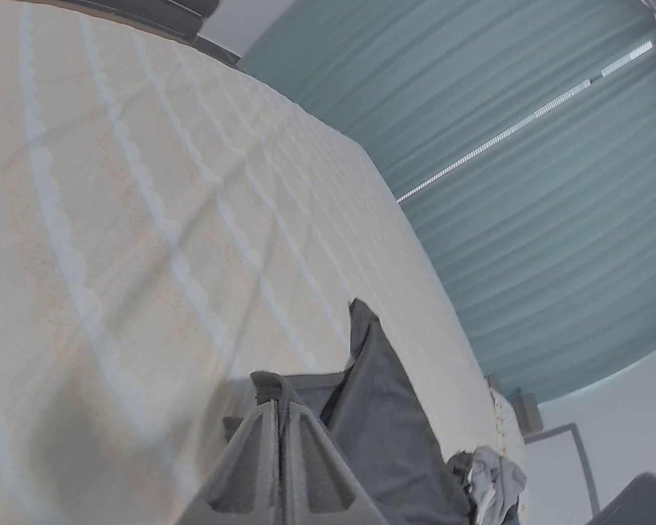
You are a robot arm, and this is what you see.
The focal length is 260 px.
How far is it from the surface at (347, 418) over to the surface at (103, 114) in mm?
=> about 365 millimeters
Estimate the depth separation of the surface at (361, 103) relative to the surface at (54, 132). Give it in mm.
=> about 1436 millimeters
Say the depth of the surface at (347, 418). Give it in mm.
=> about 238 millimeters
Find out if the surface at (103, 114) is farther than 370 millimeters from the camera
Write 1 for yes and 0 for no.
=> 0
As seen in the photo, which lies farther from the camera: the surface at (393, 420) or the surface at (50, 411)?
=> the surface at (393, 420)
How far is the surface at (50, 411) to the surface at (361, 103) in mm?
=> about 1868 millimeters
the camera and the surface at (71, 300) less than 200 millimeters apart? Write 1 for yes and 0 for no.
=> 1
